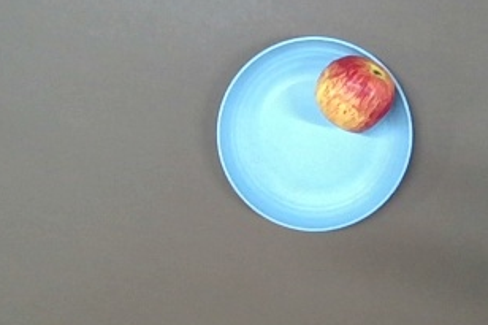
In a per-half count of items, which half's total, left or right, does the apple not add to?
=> left
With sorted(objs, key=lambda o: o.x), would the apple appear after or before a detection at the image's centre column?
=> after
